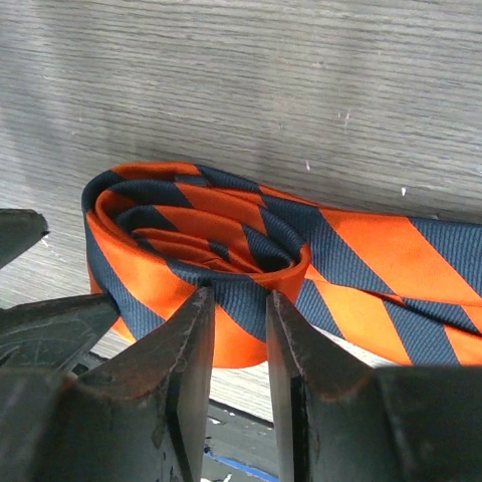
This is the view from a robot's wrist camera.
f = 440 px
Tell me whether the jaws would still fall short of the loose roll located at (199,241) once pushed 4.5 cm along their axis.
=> nope
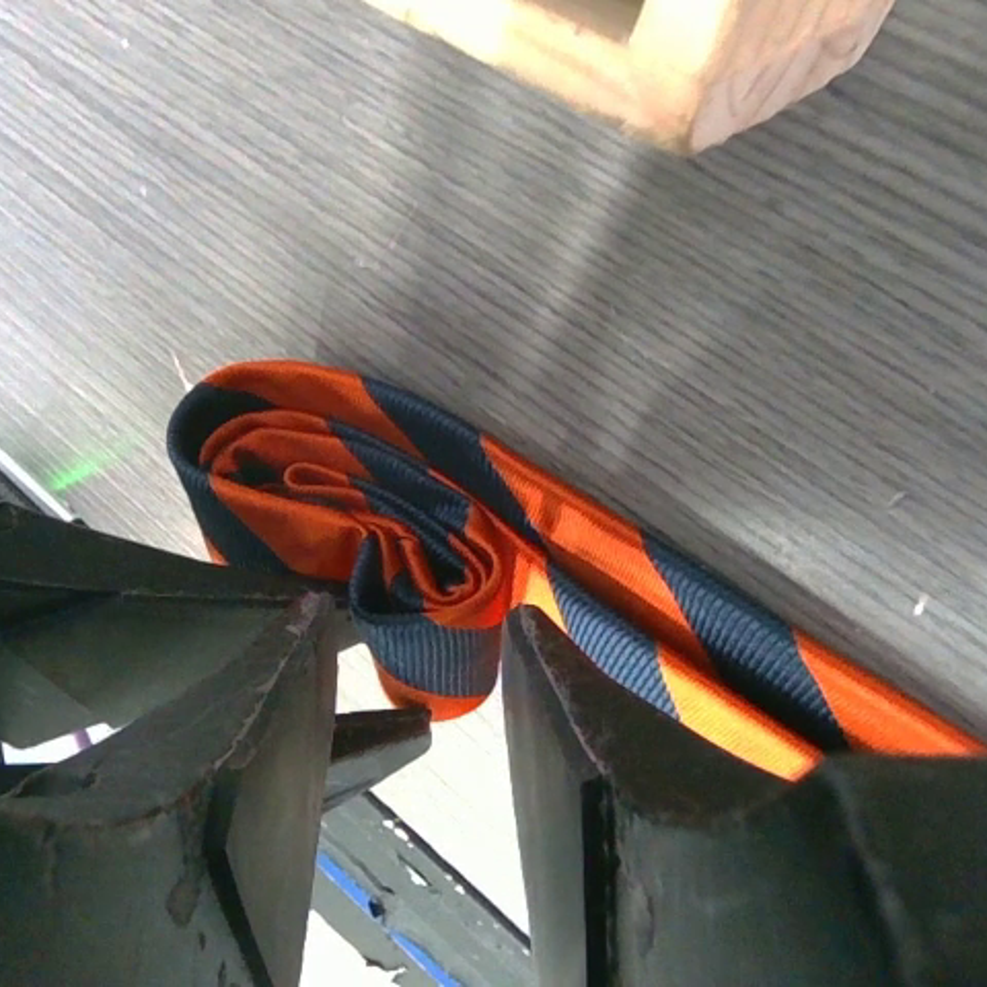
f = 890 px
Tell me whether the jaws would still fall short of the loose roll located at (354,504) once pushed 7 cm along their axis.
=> nope
